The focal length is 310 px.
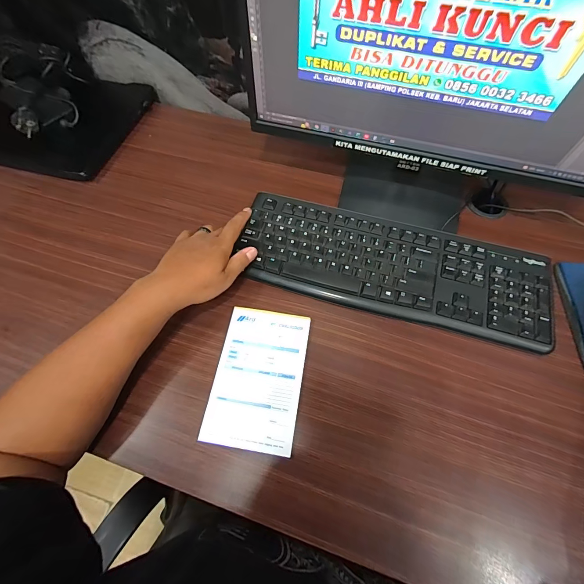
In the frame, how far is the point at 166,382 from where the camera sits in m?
0.39

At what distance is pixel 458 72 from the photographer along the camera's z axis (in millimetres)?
342

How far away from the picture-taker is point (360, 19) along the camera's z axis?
0.33 meters

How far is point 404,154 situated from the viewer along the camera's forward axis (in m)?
0.44

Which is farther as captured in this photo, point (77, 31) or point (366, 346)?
point (77, 31)

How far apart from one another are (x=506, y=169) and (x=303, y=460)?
0.46 metres

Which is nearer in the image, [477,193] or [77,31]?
[477,193]

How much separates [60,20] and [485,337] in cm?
89.1

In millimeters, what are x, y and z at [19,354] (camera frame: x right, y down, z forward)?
(-361, 82, 406)

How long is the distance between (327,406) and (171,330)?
8.91 inches

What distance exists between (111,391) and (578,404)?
0.54m

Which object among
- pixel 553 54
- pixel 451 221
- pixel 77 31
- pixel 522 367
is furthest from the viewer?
pixel 77 31

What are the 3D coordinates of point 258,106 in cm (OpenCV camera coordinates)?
(-4.8, -26.8, 44.3)

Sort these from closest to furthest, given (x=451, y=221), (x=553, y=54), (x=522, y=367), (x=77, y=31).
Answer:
(x=553, y=54) → (x=522, y=367) → (x=451, y=221) → (x=77, y=31)

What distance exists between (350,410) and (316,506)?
0.341ft

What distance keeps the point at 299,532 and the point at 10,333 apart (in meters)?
0.45

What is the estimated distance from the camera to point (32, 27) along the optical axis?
1.939ft

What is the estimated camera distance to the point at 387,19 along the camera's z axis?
32.1 cm

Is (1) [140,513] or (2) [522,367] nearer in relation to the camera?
(2) [522,367]

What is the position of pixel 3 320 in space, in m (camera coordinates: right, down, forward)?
(-0.396, 0.039, 0.421)

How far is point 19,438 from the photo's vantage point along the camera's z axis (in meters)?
0.28

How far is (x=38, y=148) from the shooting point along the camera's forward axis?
59.1cm

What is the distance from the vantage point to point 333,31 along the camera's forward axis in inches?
13.51
